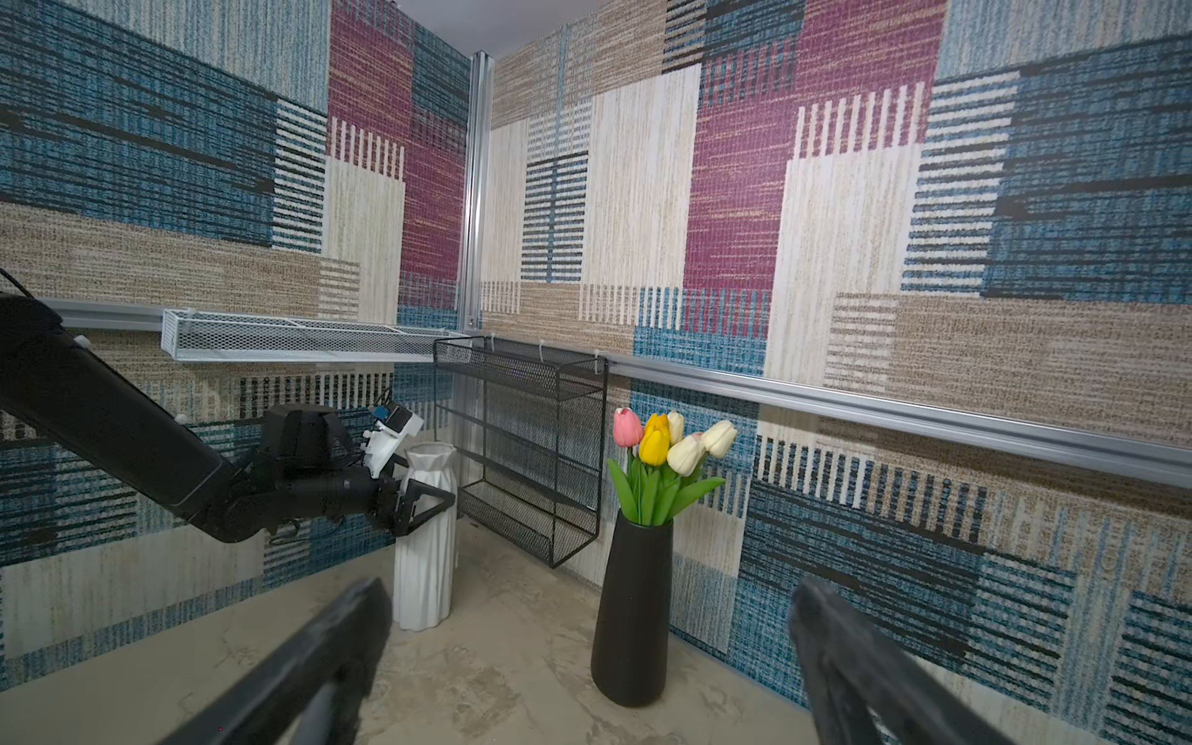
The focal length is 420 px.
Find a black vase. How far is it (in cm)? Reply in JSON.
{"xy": [635, 596], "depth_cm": 50.5}
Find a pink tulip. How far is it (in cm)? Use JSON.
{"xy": [626, 425], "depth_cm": 51.3}
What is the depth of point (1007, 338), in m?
0.44
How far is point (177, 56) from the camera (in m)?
0.55
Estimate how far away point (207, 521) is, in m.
0.41
